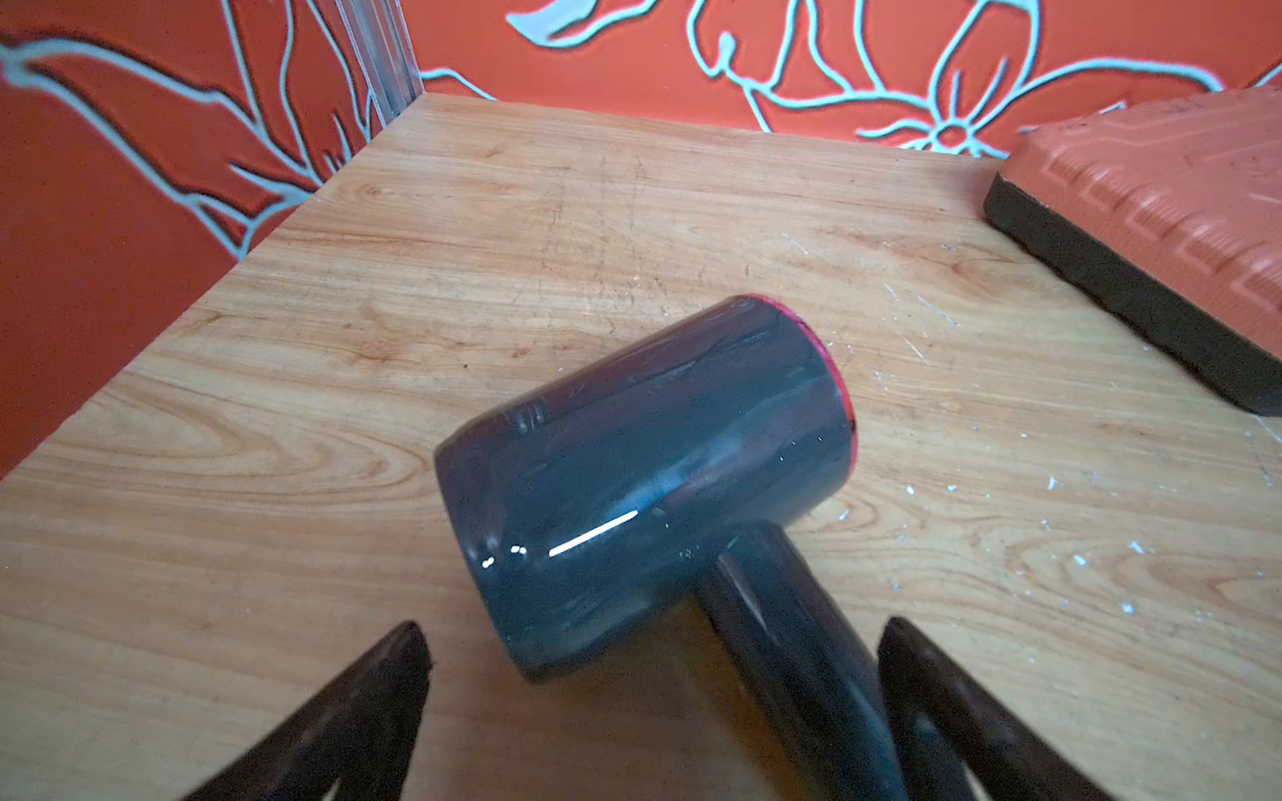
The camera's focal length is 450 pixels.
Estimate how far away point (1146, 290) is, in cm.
23.8
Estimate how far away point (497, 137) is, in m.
0.359
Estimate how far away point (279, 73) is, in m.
0.311
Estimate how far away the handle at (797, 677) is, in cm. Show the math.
True size ≈ 2.8 cm
Edges: (758, 701), (860, 640)
Apparent size = √((860 - 758)² + (701 - 640)²) = 119 px
Distance from the camera = focal length · true size / apparent size = 450 · 2.8 / 119 = 10.6 cm
